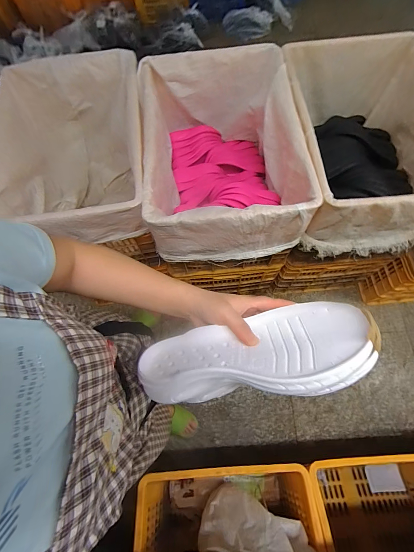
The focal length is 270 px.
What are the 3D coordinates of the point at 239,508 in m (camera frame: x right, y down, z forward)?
(0.089, 0.638, 0.740)

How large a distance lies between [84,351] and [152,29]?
2.792 m

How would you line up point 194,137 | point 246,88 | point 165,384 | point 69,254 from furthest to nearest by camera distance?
1. point 194,137
2. point 246,88
3. point 69,254
4. point 165,384

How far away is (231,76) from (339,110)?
0.481 meters

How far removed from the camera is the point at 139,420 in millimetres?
477

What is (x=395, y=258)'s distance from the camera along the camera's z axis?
1059 mm

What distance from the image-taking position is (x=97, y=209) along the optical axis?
2.309ft

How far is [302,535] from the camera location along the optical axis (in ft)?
2.268

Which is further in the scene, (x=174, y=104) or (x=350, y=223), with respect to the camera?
(x=174, y=104)

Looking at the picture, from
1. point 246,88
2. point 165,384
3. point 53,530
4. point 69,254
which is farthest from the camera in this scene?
point 246,88

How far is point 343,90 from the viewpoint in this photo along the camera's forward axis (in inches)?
41.50

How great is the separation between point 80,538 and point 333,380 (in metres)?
0.258

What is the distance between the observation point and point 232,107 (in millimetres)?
1088

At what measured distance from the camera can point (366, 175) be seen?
3.005 ft

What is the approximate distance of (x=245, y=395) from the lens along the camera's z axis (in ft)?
4.100

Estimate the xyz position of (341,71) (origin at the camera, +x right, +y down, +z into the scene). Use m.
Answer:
(0.503, -0.764, 1.006)

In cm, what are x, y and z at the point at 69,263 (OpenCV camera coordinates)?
(-18.6, -1.7, 36.6)

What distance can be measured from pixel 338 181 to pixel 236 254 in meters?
0.451

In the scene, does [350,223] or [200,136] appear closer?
[350,223]

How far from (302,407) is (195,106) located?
137.0cm

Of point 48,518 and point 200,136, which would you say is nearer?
point 48,518

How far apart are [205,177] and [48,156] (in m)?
0.654

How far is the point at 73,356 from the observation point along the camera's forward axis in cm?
24.1
